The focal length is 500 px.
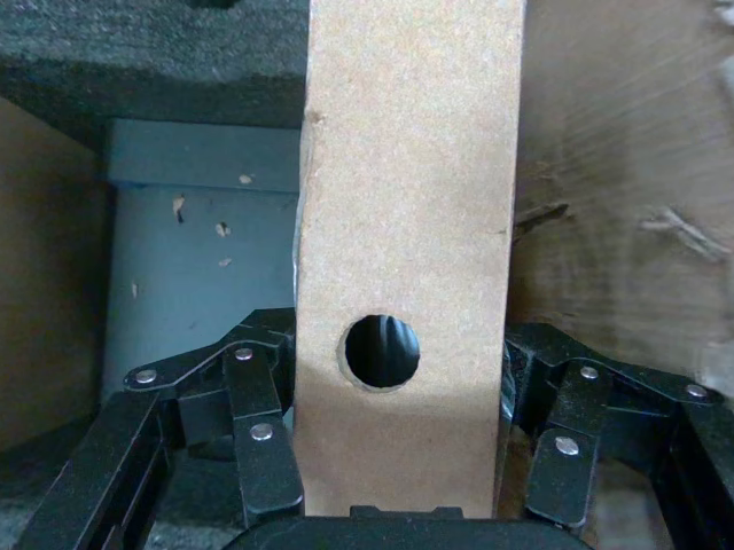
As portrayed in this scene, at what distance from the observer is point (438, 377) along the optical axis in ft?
0.404

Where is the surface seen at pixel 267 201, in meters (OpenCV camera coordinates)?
(-0.061, -0.045, 0.306)

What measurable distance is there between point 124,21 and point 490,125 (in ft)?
0.660

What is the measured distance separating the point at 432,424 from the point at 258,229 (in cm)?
21.2

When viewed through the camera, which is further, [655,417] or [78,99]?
[78,99]

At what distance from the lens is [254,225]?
0.307 meters

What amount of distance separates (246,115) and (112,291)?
0.451 feet

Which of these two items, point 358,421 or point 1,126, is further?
point 1,126

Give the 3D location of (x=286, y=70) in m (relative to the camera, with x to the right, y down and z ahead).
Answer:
(-0.039, -0.099, 0.242)

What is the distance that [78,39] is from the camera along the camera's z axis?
0.761 ft

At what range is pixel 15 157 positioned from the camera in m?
0.277

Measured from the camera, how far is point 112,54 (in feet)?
0.768

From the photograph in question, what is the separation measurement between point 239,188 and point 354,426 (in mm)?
208

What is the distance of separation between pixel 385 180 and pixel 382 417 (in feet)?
0.191

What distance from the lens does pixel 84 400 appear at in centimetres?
33.8

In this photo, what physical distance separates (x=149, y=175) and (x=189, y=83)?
7.0 centimetres

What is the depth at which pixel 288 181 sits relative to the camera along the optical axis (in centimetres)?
29.6

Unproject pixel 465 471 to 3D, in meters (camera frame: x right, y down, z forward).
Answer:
(0.024, 0.049, 0.124)

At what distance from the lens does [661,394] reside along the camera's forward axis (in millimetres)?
104

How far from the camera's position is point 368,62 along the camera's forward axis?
0.399 feet
